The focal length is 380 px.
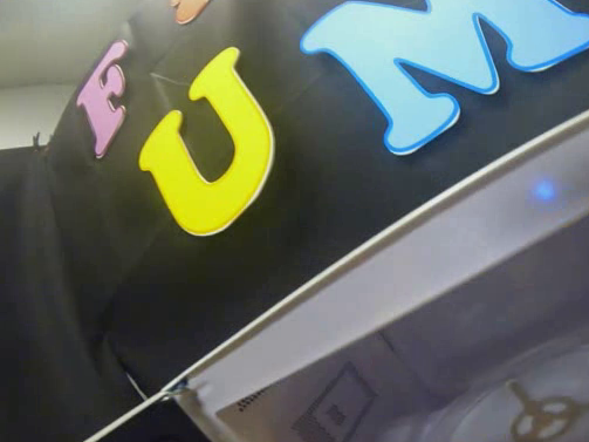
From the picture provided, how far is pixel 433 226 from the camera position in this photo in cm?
12.3

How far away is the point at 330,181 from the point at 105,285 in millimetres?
623

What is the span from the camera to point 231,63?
613 millimetres

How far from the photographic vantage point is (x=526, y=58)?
1.165 ft

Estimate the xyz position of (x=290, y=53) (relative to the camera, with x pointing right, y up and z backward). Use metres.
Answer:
(-0.025, 0.297, -0.541)

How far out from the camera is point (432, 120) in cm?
42.9

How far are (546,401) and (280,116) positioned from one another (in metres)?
0.524

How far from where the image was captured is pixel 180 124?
68.4 cm

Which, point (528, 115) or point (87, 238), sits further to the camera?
point (87, 238)

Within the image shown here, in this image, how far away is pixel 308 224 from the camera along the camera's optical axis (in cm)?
53.9

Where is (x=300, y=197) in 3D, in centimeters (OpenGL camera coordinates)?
(0.7, 3.8, -54.3)

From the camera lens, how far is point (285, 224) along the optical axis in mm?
561

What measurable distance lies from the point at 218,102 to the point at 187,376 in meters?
0.551

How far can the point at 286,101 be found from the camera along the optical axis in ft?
1.795

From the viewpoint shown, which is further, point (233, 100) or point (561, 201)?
point (233, 100)

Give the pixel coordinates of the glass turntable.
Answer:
(581, 417)

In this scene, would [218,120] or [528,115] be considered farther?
[218,120]

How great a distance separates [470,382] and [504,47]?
445 mm
